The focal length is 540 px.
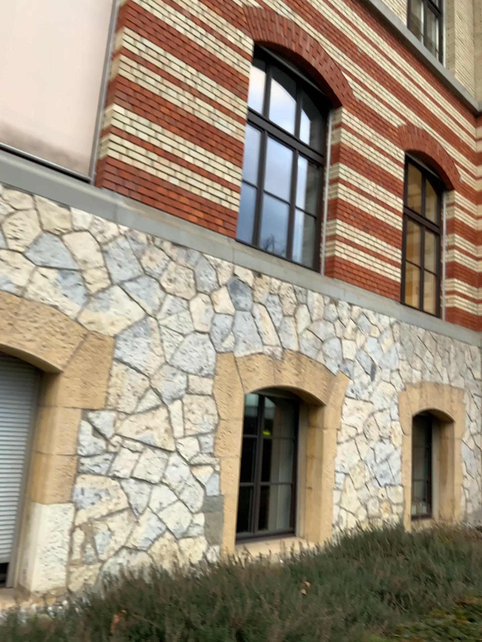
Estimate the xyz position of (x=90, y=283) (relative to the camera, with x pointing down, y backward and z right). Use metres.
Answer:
(-0.25, -4.32, -1.20)

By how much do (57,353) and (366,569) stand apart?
276cm

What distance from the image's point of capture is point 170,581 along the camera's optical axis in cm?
322

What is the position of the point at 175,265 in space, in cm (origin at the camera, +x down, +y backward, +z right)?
(-44, -492, -59)

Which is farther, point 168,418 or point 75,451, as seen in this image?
point 168,418

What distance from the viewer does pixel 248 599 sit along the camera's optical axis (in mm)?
3006

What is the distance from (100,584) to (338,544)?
6.65 ft

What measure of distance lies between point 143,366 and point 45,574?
5.58 feet

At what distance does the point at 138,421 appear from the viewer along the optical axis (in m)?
4.53

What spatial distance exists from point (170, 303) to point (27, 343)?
1330mm

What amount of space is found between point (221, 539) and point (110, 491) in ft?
4.01

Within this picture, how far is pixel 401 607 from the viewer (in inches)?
129

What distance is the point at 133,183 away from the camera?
15.8ft

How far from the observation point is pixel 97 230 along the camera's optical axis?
173 inches

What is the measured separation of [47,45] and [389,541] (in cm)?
509

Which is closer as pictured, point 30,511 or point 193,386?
point 30,511

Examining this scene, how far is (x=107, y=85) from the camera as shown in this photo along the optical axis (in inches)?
189

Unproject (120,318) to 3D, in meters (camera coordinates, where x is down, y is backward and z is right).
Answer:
(0.04, -4.51, -1.00)

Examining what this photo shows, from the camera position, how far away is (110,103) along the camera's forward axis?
4789mm

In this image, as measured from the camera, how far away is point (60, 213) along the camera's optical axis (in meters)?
4.17
